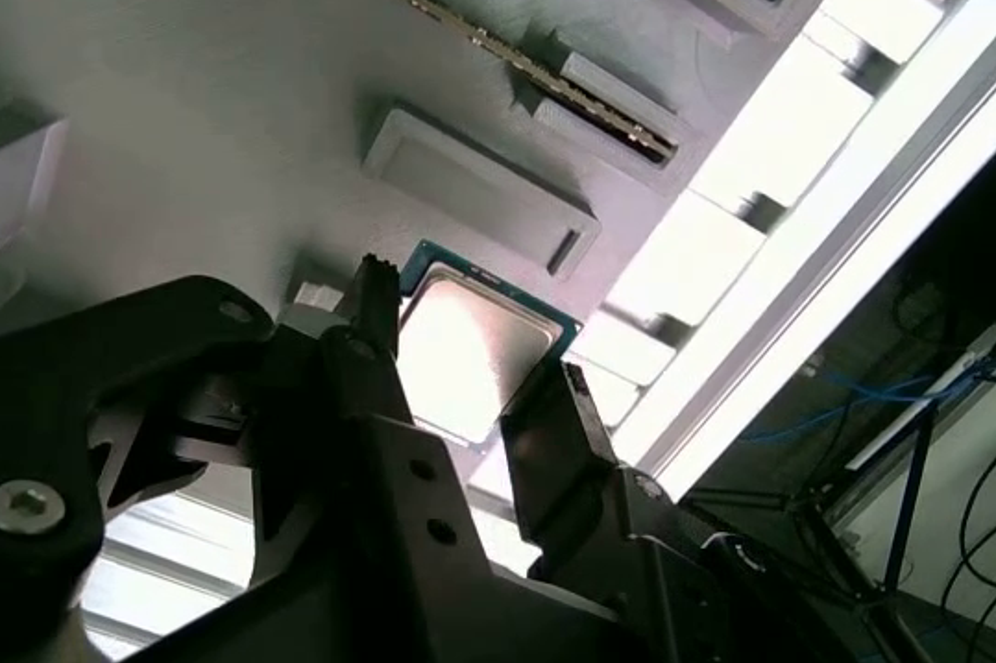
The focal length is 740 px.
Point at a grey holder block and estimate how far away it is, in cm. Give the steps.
Position in the image: (425, 161)
Edge pixels: (378, 135), (586, 251)
Size in pixels = sqrt((586 - 378)^2 + (251 - 135)^2) = 238 px
True size: about 5.8 cm
Depth = focal length * true size / size in pixels = 740 * 5.8 / 238 = 18.0 cm
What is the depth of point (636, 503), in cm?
11.9
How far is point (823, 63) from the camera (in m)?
0.176
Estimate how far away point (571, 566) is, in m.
0.117
